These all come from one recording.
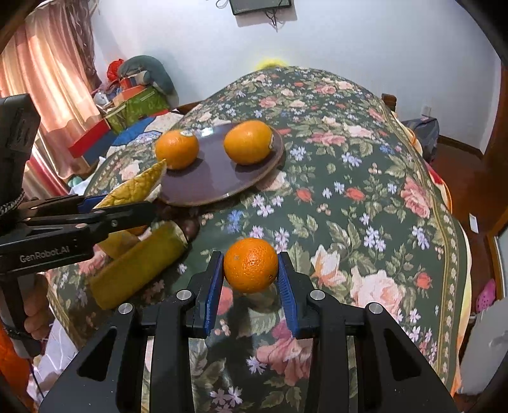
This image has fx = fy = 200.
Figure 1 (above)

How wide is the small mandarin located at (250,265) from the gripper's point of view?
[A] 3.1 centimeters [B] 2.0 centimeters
A
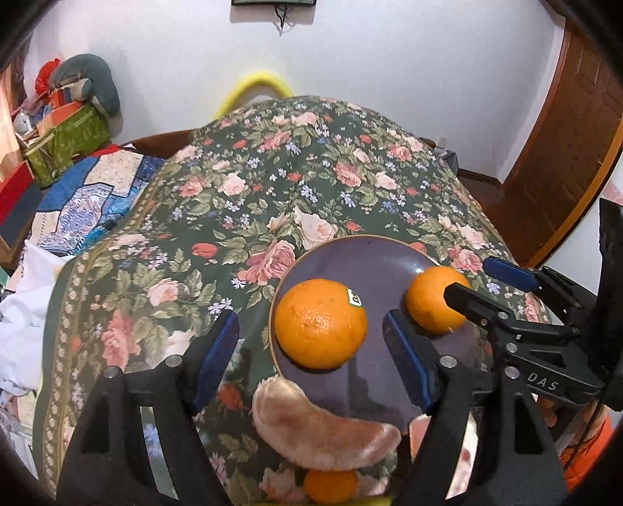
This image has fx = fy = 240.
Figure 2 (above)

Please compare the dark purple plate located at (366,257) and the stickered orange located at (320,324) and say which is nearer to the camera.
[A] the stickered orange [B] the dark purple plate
A
